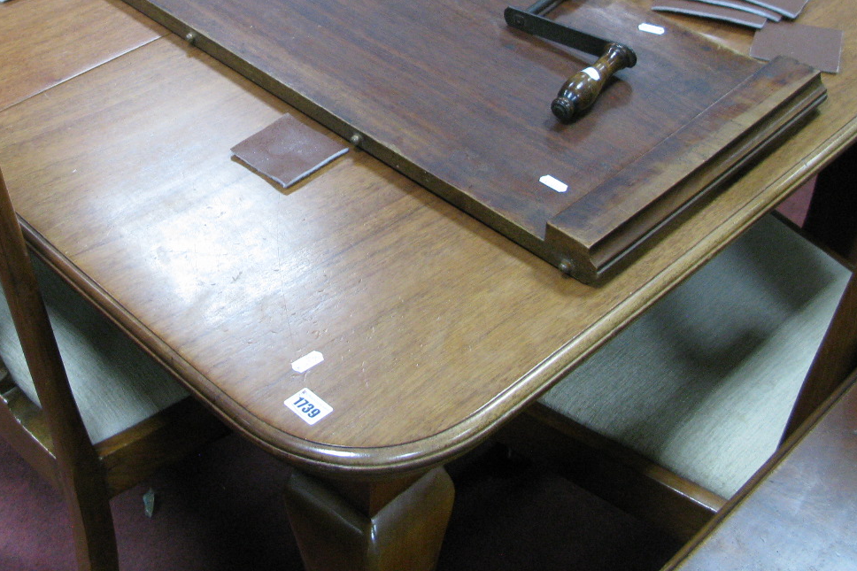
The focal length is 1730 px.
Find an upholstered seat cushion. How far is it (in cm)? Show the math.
Location: (714, 360)
Edge pixels: (615, 440), (830, 258)
Size in the image = sqrt((830 - 615)^2 + (440 - 258)^2) = 282 px
Actual size ≈ 32.0 cm
Distance from the camera = focal length * actual size / size in the image = 1730 * 32.0 / 282 = 196.3 cm
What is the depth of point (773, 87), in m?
1.874
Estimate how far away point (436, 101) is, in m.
1.866
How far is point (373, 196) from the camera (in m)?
1.784
